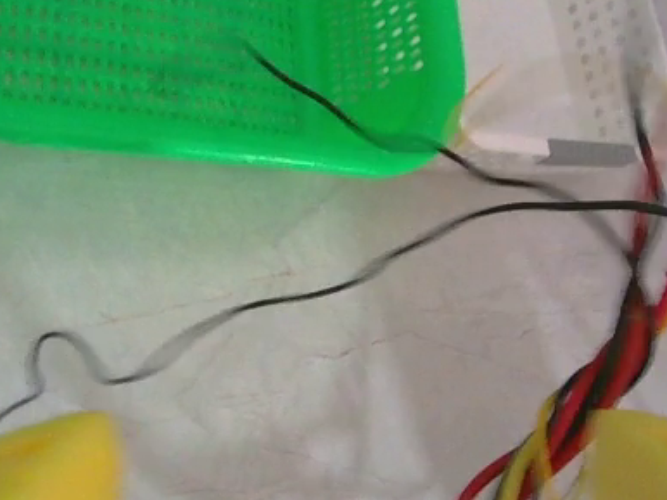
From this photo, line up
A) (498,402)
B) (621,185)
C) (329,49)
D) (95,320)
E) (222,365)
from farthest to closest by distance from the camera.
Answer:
(621,185), (498,402), (329,49), (222,365), (95,320)

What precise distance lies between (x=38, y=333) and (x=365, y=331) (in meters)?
0.17

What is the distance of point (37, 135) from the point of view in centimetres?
23.1

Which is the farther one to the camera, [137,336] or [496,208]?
[496,208]

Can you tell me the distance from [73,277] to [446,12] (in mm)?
224

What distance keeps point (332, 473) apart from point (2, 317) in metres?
0.18

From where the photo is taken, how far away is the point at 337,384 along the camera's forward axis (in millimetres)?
375

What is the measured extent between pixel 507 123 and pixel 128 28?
26.9 centimetres

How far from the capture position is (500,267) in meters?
0.45

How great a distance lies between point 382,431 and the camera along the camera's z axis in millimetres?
382

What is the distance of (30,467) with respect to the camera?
0.252 feet

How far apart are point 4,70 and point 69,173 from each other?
57mm

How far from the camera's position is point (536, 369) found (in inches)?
17.66

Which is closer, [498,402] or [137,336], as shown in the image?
[137,336]

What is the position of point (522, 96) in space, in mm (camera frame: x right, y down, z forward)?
(142, -115, 496)

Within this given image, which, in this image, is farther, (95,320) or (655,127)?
(655,127)

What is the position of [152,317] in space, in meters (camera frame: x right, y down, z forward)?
(-0.087, 0.032, 0.332)

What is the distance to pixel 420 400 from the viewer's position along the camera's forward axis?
39.8cm

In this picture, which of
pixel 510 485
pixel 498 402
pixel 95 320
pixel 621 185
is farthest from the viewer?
pixel 621 185

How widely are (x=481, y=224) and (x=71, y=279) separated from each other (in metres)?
0.26

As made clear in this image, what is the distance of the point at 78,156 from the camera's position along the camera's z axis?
1.082 feet

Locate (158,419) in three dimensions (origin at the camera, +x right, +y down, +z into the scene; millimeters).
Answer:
(-81, 78, 325)

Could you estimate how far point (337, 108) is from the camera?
0.39 meters
